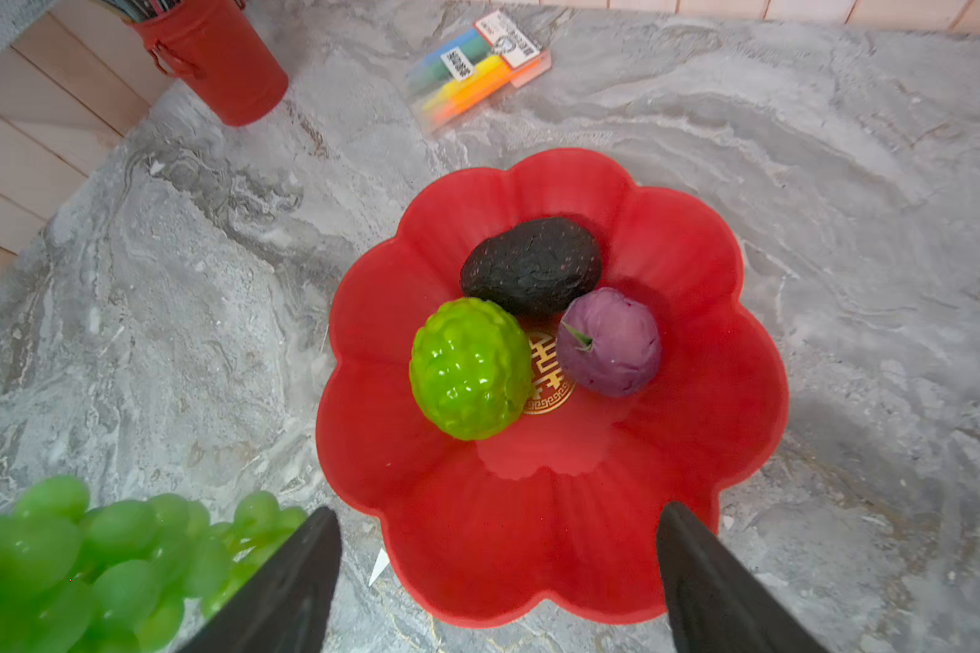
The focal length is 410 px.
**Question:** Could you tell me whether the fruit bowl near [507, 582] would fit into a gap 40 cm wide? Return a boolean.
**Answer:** true

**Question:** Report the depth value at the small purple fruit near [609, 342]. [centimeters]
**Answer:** 21.9 cm

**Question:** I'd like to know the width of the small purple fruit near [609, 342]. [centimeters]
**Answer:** 5.9 cm

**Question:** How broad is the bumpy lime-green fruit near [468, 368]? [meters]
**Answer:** 0.074 m

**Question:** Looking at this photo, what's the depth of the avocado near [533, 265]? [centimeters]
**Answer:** 25.2 cm

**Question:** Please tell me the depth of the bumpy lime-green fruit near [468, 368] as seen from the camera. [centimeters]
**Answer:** 21.5 cm

